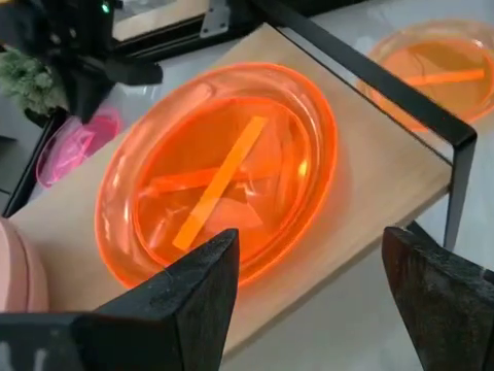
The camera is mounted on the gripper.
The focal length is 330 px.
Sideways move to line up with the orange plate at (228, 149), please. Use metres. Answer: 0.045 metres to the left
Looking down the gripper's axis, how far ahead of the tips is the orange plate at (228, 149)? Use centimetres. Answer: 11.2 centimetres
